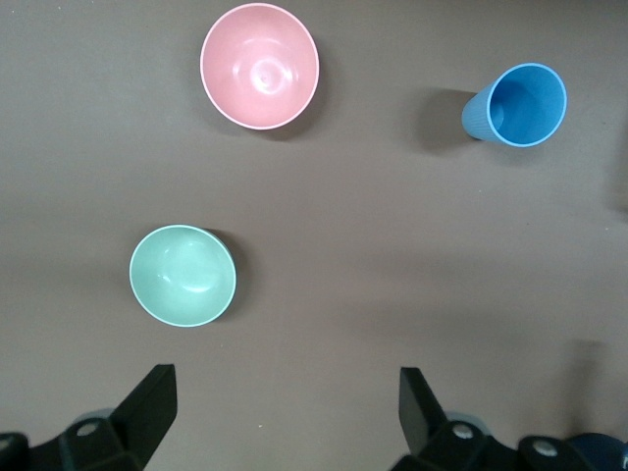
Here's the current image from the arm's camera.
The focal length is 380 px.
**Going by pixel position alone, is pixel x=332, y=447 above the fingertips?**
No.

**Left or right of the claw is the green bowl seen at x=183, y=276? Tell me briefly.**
Confirmed: left.

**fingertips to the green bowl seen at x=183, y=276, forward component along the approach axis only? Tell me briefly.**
Approximately 36.4 cm.

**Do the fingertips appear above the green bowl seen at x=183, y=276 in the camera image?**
No.

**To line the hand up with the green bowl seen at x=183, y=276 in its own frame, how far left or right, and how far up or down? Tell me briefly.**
Go 17.2 cm left and 3.7 cm down.

